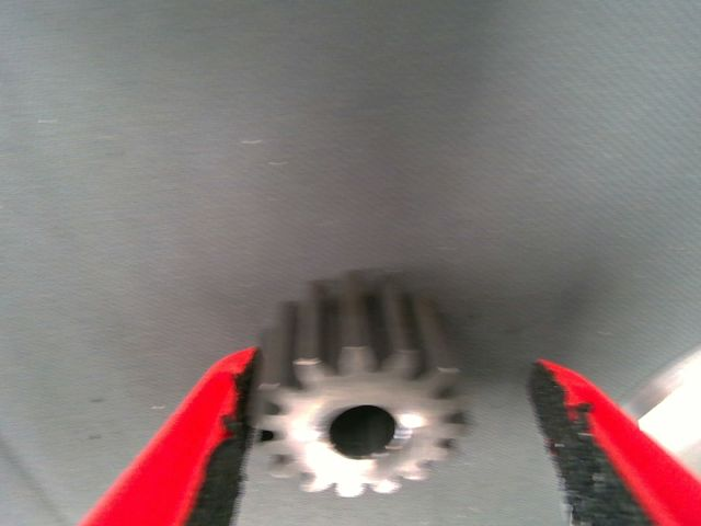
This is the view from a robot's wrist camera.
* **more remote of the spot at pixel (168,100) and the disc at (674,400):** disc at (674,400)
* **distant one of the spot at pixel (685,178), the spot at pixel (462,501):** spot at pixel (462,501)
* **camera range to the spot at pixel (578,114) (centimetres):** 7.7
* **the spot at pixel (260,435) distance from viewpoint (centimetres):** 8.0
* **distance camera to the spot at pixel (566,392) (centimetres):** 8.1
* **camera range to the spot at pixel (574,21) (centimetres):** 6.9
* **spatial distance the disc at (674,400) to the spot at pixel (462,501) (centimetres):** 6.9
